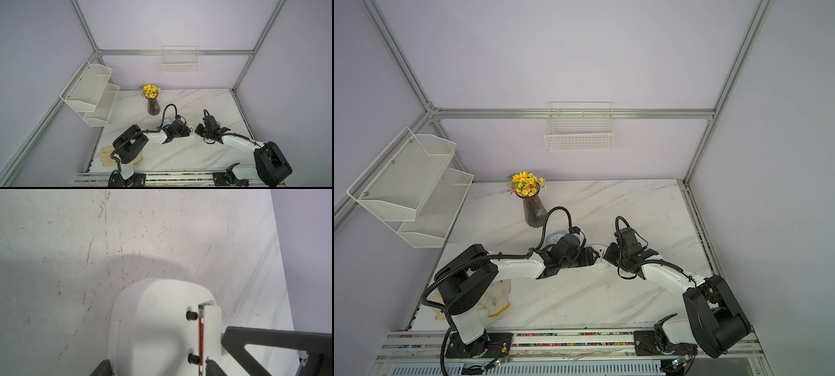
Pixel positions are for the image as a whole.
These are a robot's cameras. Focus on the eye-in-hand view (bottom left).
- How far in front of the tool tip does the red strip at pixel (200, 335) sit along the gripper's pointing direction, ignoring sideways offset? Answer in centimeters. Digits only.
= 2.8
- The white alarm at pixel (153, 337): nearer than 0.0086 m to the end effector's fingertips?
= No.
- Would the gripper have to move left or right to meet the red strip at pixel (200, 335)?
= right
